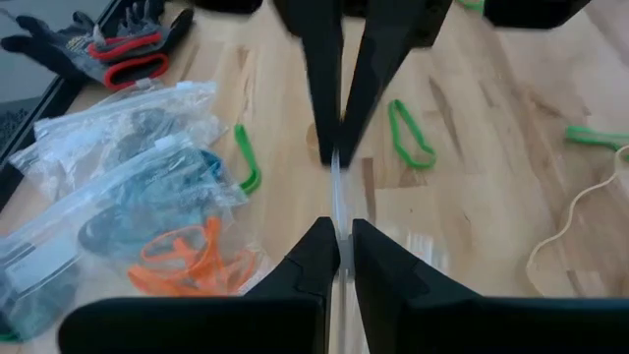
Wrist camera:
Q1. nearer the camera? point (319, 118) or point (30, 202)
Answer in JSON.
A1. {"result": "point (319, 118)"}

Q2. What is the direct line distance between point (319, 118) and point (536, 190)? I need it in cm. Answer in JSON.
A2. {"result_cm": 19}

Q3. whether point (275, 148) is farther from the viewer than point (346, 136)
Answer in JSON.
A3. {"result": true}

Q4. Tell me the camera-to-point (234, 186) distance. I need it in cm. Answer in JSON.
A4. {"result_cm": 26}

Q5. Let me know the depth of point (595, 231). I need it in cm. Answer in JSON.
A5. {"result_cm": 21}

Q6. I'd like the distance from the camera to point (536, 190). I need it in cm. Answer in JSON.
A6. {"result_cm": 23}

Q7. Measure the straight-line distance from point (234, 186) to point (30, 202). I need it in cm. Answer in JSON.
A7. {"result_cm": 22}

